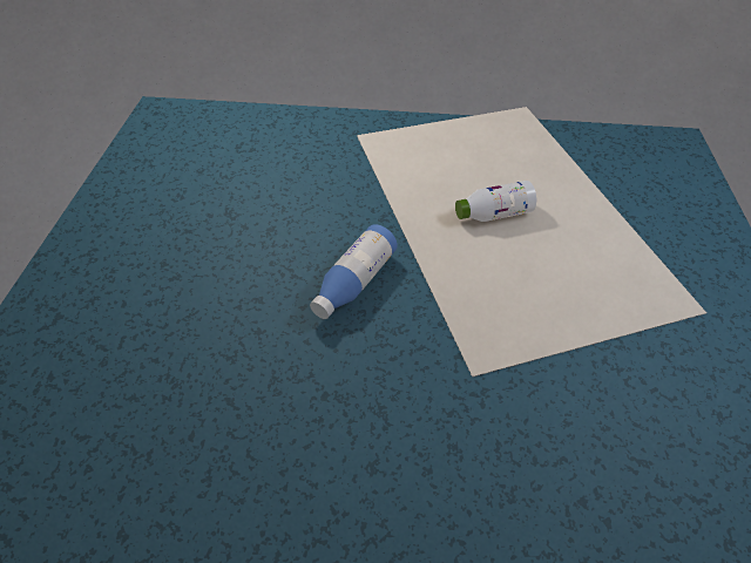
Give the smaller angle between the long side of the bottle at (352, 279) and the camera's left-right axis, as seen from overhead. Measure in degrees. 58
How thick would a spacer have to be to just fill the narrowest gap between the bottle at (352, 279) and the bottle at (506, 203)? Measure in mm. 120
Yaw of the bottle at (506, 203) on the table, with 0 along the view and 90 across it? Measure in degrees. 73
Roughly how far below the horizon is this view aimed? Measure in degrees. 50
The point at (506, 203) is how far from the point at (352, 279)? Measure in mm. 280
